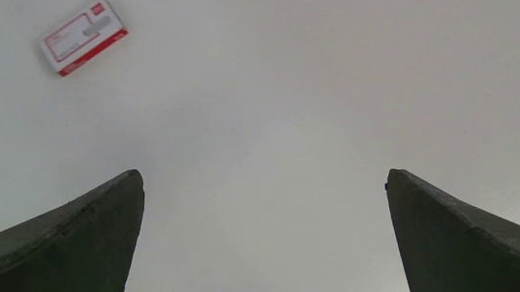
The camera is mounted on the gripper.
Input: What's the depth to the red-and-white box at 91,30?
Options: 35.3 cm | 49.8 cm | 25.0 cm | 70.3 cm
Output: 35.3 cm
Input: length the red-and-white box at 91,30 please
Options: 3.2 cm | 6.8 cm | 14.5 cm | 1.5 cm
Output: 6.8 cm
